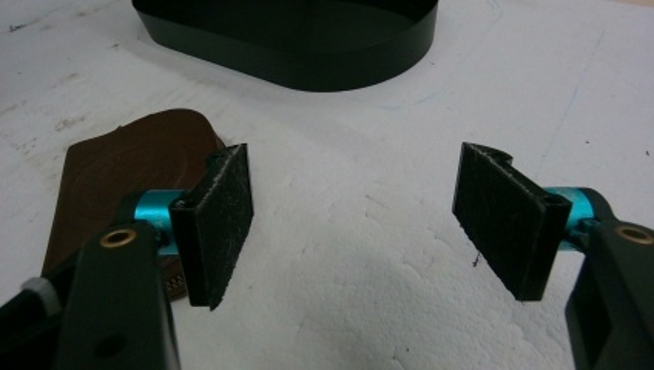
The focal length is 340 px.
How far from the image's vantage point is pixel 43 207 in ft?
0.636

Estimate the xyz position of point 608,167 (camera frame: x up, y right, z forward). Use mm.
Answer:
(8, 138, 163)

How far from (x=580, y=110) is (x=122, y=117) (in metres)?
0.298

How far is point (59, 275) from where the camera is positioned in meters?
0.067

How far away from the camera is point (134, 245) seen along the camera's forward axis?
0.066 m

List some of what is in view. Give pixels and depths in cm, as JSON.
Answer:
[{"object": "brown pouch", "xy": [131, 165], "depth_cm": 16.7}]

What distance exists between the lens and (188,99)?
245mm

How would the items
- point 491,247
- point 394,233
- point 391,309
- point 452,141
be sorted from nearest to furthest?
point 491,247 < point 391,309 < point 394,233 < point 452,141

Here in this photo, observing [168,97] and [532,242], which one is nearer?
[532,242]

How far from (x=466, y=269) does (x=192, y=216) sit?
11.5cm

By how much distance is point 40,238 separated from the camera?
179mm

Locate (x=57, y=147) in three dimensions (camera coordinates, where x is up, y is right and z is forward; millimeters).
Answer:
(26, -185, 229)

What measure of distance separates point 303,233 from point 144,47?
0.266 meters

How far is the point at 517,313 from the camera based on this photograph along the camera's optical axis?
0.415ft

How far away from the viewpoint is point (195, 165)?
6.35 inches

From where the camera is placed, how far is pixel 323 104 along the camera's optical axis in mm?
222

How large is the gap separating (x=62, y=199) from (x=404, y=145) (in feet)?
0.572

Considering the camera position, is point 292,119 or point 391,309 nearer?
point 391,309
